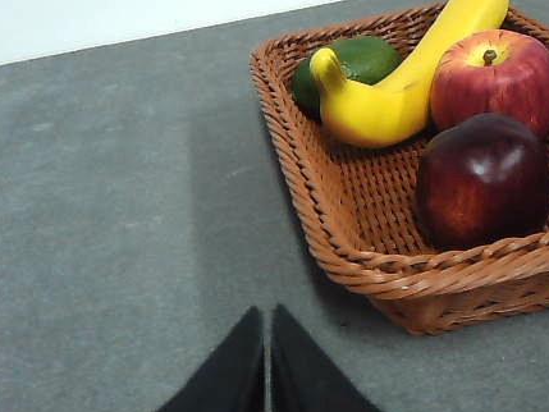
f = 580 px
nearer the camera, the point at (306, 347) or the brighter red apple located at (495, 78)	point at (306, 347)
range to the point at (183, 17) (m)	0.685
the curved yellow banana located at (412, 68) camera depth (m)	0.382
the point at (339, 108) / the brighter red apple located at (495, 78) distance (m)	0.085
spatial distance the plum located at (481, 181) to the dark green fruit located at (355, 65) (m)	0.172
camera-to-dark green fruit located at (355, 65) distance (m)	0.400
